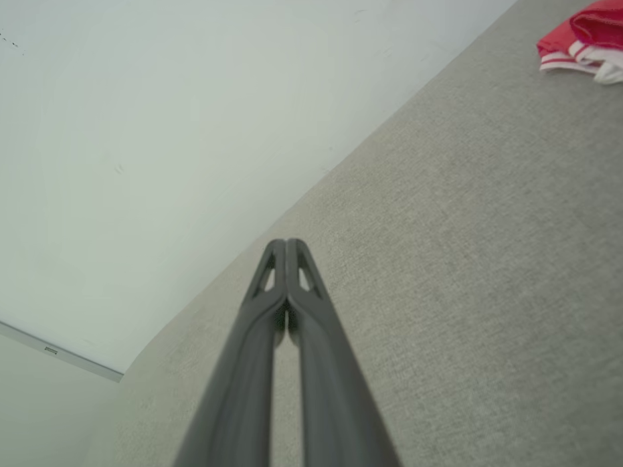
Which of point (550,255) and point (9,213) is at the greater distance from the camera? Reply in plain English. Point (9,213) is further.
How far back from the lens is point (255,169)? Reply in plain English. It's about 638 mm away.
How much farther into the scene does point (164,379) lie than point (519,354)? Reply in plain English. 296 mm.
